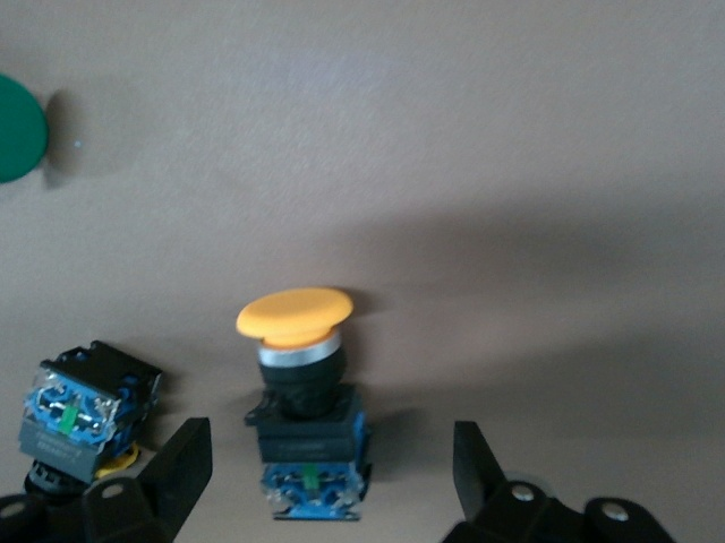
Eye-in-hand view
### If I want the fingers aimed exactly at the yellow button at (298,390), how do I shift them without going forward? Reply in plain English.
That's 11 mm to the left and 23 mm up.

